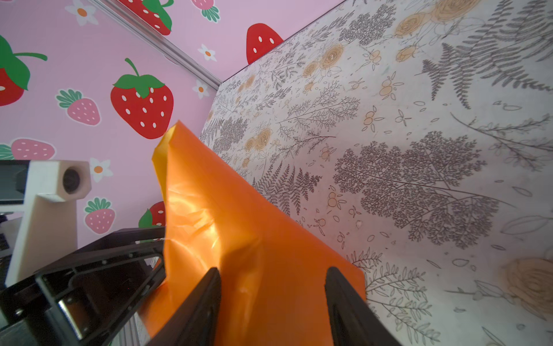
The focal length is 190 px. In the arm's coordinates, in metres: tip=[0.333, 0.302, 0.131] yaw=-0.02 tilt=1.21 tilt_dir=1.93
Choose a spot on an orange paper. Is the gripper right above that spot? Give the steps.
Orange paper: at (227, 231)
Going straight down, the gripper lands at: (274, 280)
Gap right in the image ~ -0.006 m
Gap up in the image ~ 0.018 m
Image right, in the arm's axes = (cos(yaw), sin(yaw)) = (cos(-0.02), sin(-0.02)) = (1.000, -0.020)
Image up, in the arm's axes = (-sin(yaw), cos(yaw)) = (0.020, 1.000)
Move = gap right * image right + gap up * image up = -0.006 * (1.000, -0.020) + 0.018 * (0.020, 1.000) = (-0.006, 0.018) m
Target = tip + move = (0.333, 0.302) + (-0.006, 0.018) = (0.327, 0.320) m
Distance to move = sqrt((-0.006)**2 + 0.018**2) = 0.019 m
Lined up (within 0.02 m)? 0.019 < 0.02, so yes
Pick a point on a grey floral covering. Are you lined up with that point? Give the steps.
Grey floral covering: at (384, 126)
Going straight down, the gripper lands at: (274, 280)
Gap right in the image ~ 0.055 m
Gap up in the image ~ 0.143 m
Image right, in the arm's axes = (cos(yaw), sin(yaw)) = (cos(-0.02), sin(-0.02)) = (1.000, -0.020)
Image up, in the arm's axes = (-sin(yaw), cos(yaw)) = (0.020, 1.000)
Move = gap right * image right + gap up * image up = 0.055 * (1.000, -0.020) + 0.143 * (0.020, 1.000) = (0.058, 0.142) m
Target = tip + move = (0.333, 0.302) + (0.058, 0.142) = (0.391, 0.444) m
Distance to move = sqrt(0.058**2 + 0.142**2) = 0.153 m
Lined up (within 0.02 m)? 0.153 >= 0.02, so no
